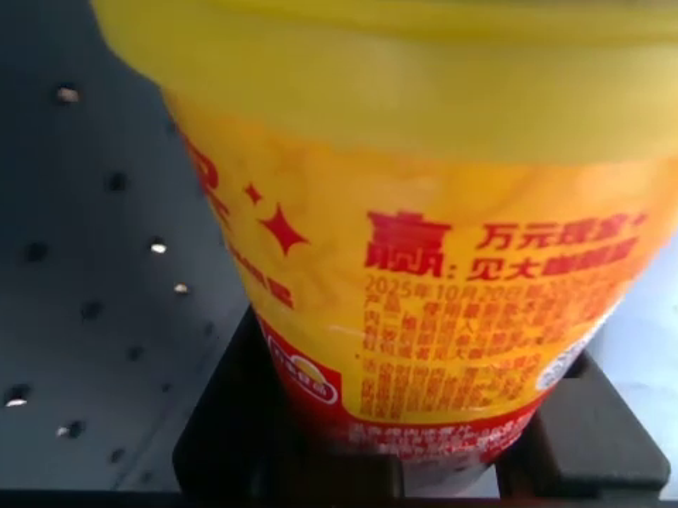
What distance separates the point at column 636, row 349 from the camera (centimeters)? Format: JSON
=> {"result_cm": 22}
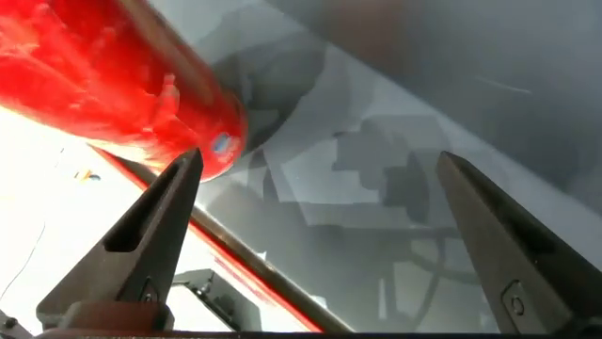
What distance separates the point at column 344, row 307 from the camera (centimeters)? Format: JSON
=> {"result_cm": 17}
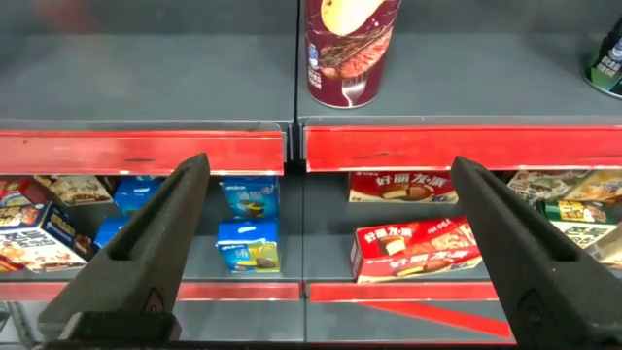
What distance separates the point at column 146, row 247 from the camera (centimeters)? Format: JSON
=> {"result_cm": 8}
